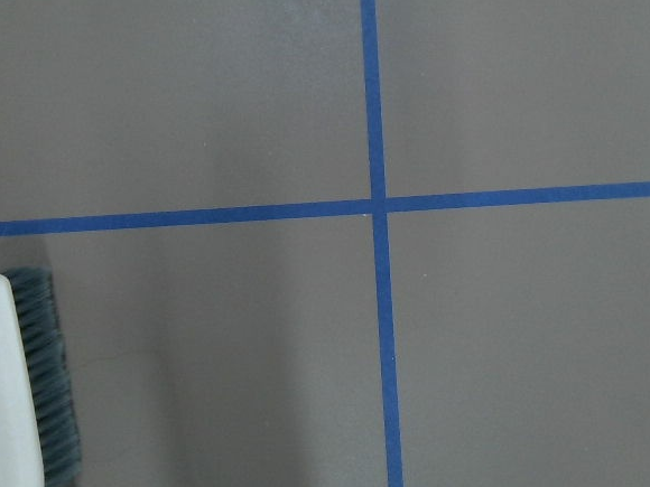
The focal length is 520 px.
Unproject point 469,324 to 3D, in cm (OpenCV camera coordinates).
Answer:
(9.5, 5.3, 34.3)

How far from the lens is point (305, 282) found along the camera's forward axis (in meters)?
0.346

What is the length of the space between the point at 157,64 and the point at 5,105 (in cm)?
10.8

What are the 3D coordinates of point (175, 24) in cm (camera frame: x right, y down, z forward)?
(-10.0, -14.8, 34.5)

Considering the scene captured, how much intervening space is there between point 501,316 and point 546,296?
0.032 metres

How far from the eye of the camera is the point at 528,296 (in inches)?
13.47

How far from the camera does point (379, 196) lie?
1.127 ft

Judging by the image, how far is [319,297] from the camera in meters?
0.346

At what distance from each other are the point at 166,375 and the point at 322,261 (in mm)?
130

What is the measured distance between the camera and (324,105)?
1.128ft

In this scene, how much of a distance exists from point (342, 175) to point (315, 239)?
4.6 cm

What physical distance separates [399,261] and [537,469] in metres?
0.164

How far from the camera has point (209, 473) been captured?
1.142ft

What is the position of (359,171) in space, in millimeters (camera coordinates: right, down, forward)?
(23, -48, 344)

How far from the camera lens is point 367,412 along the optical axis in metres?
0.345

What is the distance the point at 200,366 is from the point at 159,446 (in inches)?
2.37

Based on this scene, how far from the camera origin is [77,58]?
13.66 inches

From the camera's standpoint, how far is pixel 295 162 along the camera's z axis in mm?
345
